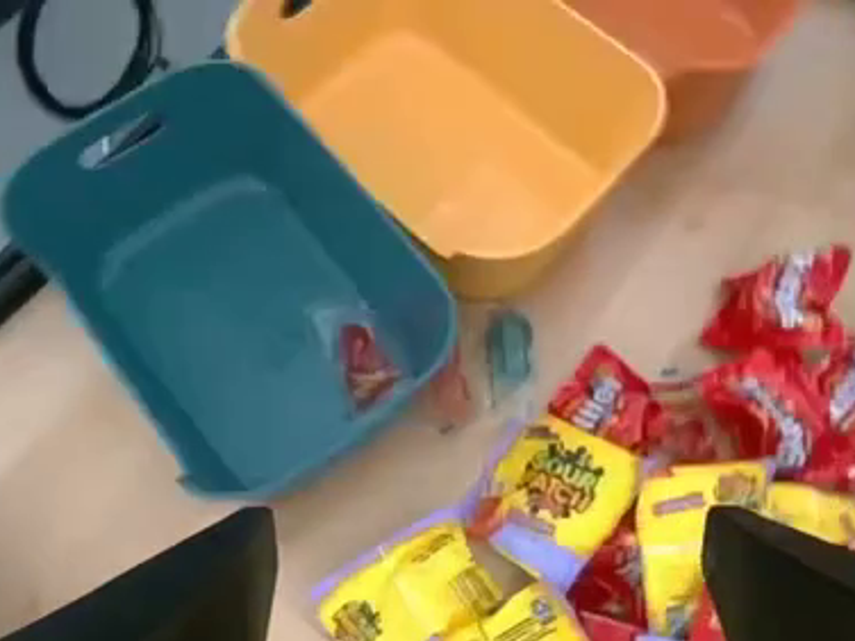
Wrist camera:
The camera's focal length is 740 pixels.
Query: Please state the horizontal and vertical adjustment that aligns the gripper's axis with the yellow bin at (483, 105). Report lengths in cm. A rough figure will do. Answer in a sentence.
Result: The sideways and vertical offset from the gripper's axis to the yellow bin at (483, 105) is 2 centimetres to the right and 8 centimetres up.
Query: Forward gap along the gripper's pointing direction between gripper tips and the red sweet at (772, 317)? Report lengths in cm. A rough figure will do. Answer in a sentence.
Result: Counting only the direction the gripper points, the red sweet at (772, 317) is ahead of the jaw tips by 29 centimetres.
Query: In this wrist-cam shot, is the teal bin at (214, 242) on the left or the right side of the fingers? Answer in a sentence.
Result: With respect to the fingers, the teal bin at (214, 242) is located on the left.
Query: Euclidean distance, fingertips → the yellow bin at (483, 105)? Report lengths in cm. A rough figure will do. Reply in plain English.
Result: Straight-line range from the fingertips to the yellow bin at (483, 105): 40 centimetres.
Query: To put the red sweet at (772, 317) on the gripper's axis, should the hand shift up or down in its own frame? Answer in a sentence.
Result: In the gripper's own frame, the vertical direction toward the red sweet at (772, 317) is down.
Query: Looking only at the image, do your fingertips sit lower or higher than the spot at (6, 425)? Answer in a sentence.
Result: In the image, the fingertips appear lower than the spot at (6, 425).
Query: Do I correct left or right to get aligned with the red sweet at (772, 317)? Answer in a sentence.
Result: The side of the gripper that the red sweet at (772, 317) is on is the right.
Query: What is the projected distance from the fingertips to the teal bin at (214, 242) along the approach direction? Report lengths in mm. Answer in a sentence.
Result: The gripper's remaining advance to be level with the teal bin at (214, 242) is 327 millimetres.
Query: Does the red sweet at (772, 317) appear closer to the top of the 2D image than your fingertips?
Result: Yes.
